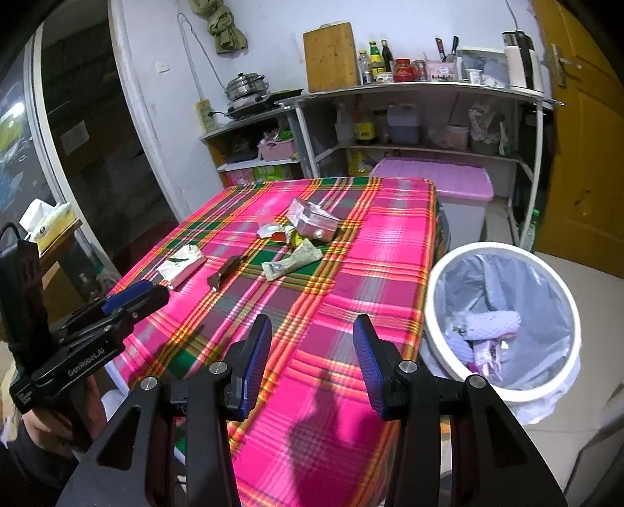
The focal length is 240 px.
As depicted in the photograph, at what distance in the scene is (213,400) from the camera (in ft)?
0.199

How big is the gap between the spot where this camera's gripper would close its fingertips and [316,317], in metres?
0.122

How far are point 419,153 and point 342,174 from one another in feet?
1.622

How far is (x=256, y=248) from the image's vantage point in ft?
1.265

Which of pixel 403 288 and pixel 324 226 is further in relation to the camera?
pixel 324 226

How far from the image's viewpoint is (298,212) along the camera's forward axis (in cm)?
33.9

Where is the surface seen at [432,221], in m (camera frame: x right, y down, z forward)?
(0.190, -0.063, 0.336)

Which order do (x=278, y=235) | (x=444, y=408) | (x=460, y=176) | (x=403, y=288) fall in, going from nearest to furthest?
(x=444, y=408) → (x=403, y=288) → (x=278, y=235) → (x=460, y=176)

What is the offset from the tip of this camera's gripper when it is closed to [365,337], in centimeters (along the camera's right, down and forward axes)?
(2.3, -0.4, -2.9)

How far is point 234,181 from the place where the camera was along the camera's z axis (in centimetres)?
148.6

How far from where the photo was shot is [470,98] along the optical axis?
78.0 centimetres

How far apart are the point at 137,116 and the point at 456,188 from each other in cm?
169.9

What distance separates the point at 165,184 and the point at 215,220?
106.8 cm

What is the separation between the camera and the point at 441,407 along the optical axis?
62mm

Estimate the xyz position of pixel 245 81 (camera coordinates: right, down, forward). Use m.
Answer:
(-0.426, -1.173, 1.193)

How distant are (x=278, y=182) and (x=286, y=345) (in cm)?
48.5

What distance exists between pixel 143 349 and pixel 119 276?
119.0 cm

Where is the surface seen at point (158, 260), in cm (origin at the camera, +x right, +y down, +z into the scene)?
(-33.7, -0.4, 45.7)

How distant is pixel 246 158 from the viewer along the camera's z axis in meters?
1.335

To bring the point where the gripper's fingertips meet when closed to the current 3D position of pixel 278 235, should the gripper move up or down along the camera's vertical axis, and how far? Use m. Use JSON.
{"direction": "up", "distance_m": 0.077}

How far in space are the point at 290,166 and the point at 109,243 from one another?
8.967ft

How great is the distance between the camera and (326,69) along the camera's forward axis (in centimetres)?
101.8

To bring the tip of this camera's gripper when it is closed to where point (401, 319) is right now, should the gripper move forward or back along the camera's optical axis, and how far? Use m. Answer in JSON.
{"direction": "forward", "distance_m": 0.092}

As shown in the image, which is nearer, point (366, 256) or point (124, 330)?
point (124, 330)

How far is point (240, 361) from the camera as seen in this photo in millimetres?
83

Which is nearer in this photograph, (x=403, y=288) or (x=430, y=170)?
(x=403, y=288)

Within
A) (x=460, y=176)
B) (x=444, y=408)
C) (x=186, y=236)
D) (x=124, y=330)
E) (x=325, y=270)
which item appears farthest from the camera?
(x=460, y=176)
